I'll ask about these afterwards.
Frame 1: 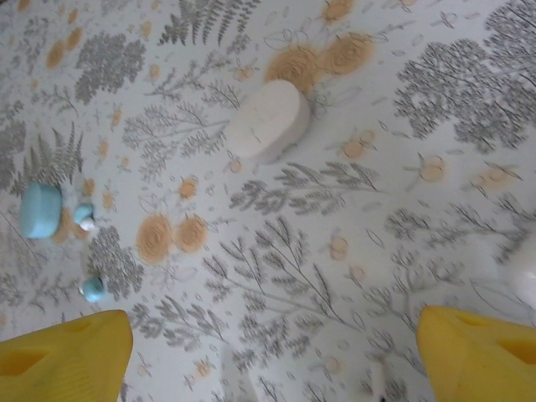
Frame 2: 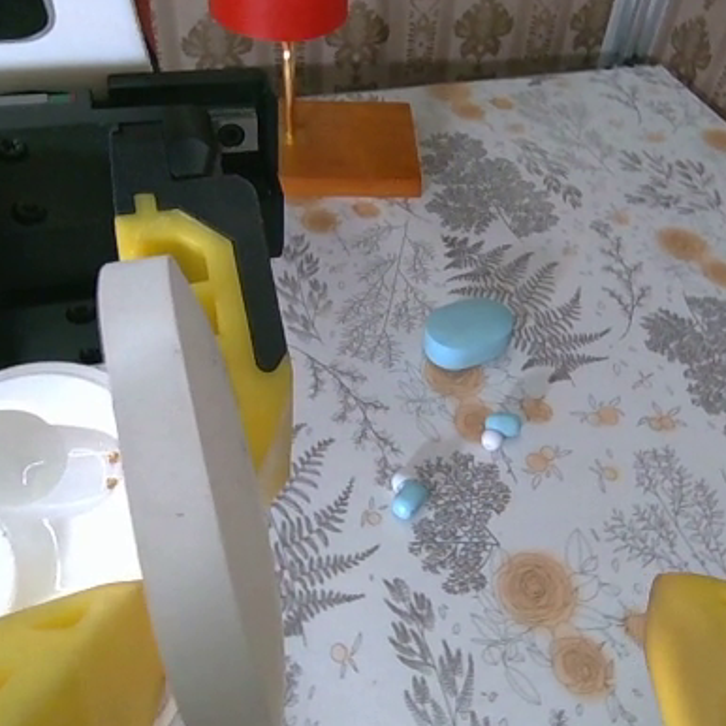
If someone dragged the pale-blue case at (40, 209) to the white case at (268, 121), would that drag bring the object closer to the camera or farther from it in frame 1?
closer
